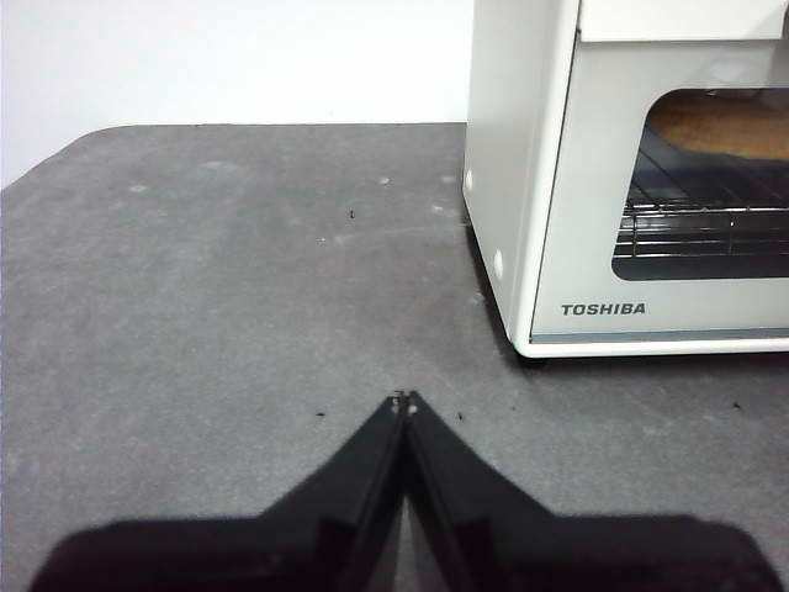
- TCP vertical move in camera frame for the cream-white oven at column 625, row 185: up
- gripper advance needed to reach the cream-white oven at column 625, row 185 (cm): 13.1
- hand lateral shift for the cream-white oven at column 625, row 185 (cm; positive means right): 9.1
